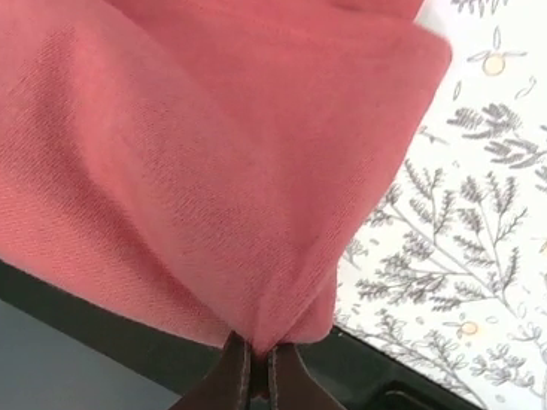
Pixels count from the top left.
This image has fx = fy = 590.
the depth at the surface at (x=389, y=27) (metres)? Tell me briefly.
Somewhere near 0.26 m.
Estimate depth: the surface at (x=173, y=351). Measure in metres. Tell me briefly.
Roughly 0.39 m from the viewpoint.
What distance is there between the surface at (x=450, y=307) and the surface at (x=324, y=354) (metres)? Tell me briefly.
Approximately 0.08 m.
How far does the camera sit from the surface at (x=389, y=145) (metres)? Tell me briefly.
0.24 m.
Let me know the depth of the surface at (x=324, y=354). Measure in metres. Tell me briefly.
Estimated at 0.36 m.
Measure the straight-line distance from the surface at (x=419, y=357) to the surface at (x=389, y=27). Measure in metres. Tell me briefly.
Estimated: 0.19 m.
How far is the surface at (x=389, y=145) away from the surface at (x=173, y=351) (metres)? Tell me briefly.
0.22 m
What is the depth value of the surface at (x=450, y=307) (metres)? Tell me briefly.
0.33 m or so.
